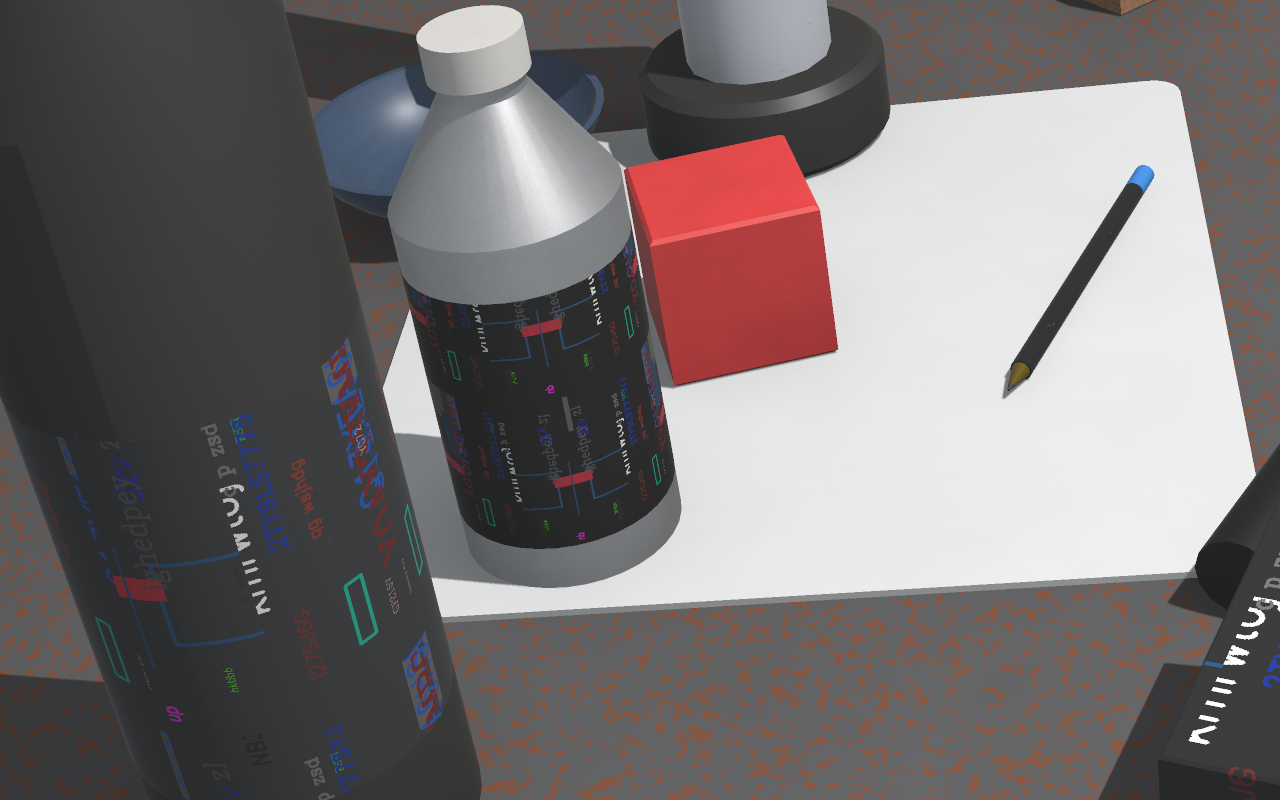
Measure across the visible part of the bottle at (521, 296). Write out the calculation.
Physical span ≈ 6.7 cm
Edge pixels: (413, 322), (639, 269)
Span in pixels = sqrt((639 - 413)^2 + (322 - 269)^2) = 232 px
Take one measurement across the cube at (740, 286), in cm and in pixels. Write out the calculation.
Physical span ≈ 7.7 cm
Edge pixels: (711, 150), (757, 367)
Span in pixels = sqrt((757 - 711)^2 + (367 - 150)^2) = 222 px
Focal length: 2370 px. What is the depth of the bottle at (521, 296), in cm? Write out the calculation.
Distance = focal length * physical span / span in pixels = 2370 * 6.7 / 232 = 68.4 cm
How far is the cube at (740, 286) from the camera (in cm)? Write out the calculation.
Distance = focal length * physical span / span in pixels = 2370 * 7.7 / 222 = 82.2 cm
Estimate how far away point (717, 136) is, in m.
0.901
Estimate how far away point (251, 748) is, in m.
0.585
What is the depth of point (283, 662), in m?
0.573
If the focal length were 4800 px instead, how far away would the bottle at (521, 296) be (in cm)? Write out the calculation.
Distance = focal length * physical span / span in pixels = 4800 * 6.7 / 232 = 138.6 cm
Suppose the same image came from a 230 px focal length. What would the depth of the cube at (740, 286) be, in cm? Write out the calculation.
Distance = focal length * physical span / span in pixels = 230 * 7.7 / 222 = 8.0 cm
